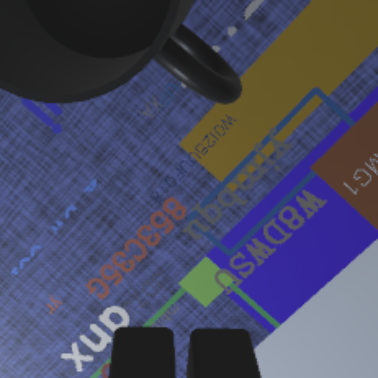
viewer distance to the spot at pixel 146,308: 42 centimeters.
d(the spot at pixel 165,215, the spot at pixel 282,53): 10 centimeters.
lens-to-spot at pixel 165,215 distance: 40 centimeters.
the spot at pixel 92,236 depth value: 41 centimeters.
